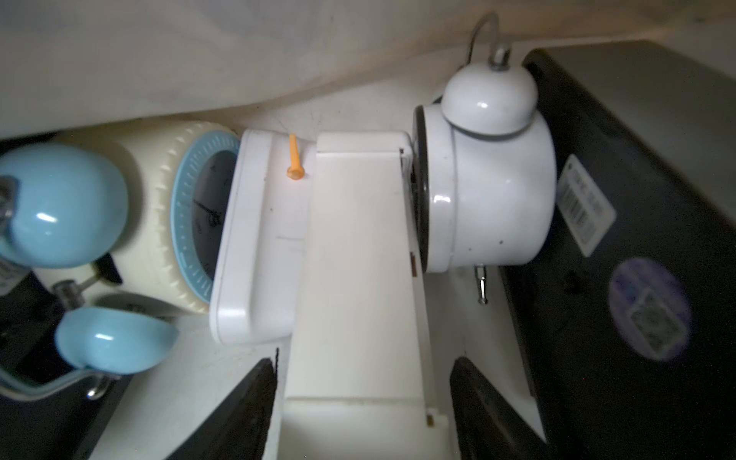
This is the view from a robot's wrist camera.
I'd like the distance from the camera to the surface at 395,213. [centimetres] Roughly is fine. The surface at 395,213 sits about 10 centimetres away.
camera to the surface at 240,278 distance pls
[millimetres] Looks like 98 millimetres.
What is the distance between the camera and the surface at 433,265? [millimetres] 110 millimetres.
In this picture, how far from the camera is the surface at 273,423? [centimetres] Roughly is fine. Maybe 12 centimetres.
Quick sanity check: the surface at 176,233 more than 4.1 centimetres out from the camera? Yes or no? Yes.
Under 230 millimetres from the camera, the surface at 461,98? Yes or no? Yes.
